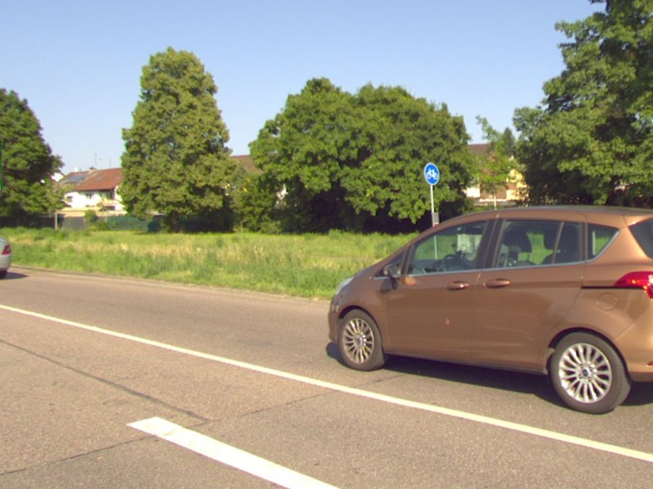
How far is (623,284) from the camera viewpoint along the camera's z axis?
4821 mm

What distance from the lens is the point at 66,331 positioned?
9.93 m

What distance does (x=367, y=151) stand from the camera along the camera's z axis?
4971cm

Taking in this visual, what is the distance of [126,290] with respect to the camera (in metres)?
15.7

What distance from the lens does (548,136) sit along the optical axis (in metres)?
37.5

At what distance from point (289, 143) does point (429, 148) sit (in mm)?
9014

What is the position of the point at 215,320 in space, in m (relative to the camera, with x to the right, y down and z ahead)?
(-1.61, 1.08, 10.66)

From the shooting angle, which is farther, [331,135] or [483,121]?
[331,135]

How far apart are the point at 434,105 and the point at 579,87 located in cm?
1088

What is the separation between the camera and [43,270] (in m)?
21.9

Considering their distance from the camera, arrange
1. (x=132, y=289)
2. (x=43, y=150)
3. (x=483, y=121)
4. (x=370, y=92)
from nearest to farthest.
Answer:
(x=132, y=289)
(x=483, y=121)
(x=370, y=92)
(x=43, y=150)

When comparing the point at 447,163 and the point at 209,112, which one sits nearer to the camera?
the point at 447,163

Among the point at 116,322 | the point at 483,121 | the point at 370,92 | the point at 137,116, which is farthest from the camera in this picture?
the point at 137,116

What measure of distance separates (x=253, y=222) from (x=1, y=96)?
2877cm

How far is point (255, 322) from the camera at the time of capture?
34.1 feet

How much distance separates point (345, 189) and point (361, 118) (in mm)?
4511

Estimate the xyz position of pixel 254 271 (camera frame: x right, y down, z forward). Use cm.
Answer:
(-170, 64, 1736)

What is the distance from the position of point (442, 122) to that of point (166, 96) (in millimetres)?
24806

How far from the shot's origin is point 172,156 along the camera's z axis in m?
59.1

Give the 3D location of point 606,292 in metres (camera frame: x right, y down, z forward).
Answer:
(2.04, 0.34, 4.91)

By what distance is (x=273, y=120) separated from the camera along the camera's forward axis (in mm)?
51673

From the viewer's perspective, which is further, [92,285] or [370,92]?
[370,92]

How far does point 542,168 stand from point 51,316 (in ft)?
126
